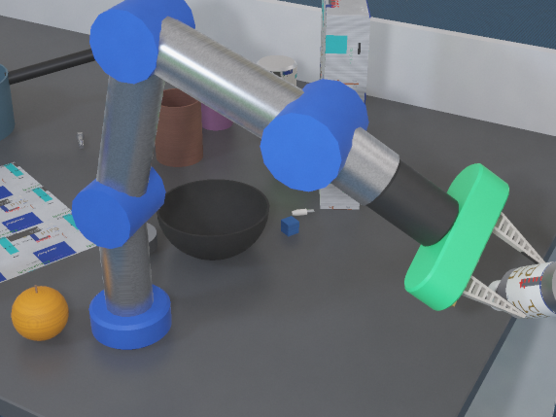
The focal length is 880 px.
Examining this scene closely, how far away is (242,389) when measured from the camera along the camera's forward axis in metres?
0.946

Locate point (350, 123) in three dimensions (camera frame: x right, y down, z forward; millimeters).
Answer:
(60, -70, 734)

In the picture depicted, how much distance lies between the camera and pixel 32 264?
3.765 ft

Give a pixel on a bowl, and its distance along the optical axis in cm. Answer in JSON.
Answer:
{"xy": [213, 218], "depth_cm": 122.3}

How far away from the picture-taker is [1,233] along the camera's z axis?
121.2 cm

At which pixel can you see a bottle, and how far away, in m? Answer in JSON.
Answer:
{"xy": [545, 289], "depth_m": 0.762}

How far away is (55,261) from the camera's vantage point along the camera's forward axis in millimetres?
1154

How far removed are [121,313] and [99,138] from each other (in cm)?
54.3

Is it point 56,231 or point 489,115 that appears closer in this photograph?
point 56,231

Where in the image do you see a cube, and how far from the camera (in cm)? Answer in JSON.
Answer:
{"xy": [290, 225], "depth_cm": 120.2}

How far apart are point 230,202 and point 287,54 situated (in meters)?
0.541

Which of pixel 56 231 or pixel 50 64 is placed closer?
pixel 56 231

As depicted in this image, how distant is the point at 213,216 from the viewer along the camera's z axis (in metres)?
1.224

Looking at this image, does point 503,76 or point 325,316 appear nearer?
point 325,316

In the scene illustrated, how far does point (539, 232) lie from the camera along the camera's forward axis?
1221 millimetres

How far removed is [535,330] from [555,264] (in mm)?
962

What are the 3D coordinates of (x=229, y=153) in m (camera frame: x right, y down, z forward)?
(-0.078, -0.090, 1.425)

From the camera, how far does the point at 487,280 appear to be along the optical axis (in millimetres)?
1122

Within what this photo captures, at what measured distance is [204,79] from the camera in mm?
775

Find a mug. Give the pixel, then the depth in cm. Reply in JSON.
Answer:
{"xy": [179, 130], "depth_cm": 135.1}

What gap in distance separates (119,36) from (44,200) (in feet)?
1.791
